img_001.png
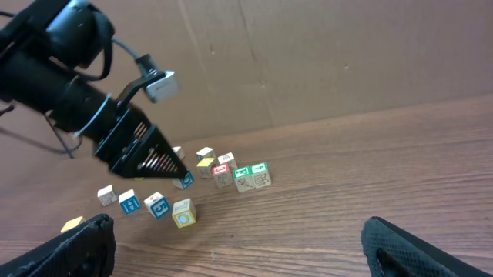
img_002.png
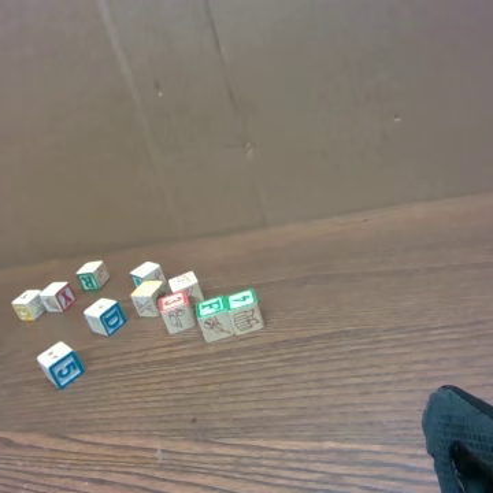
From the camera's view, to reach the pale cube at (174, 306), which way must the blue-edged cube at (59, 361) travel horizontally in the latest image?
Right
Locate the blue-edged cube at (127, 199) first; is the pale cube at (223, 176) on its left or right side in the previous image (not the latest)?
Right
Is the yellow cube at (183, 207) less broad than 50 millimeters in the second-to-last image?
Yes
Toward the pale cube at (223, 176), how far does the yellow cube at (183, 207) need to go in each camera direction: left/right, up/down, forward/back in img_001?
Right: 58 millimeters, up: 40 millimeters and forward: 68 millimeters
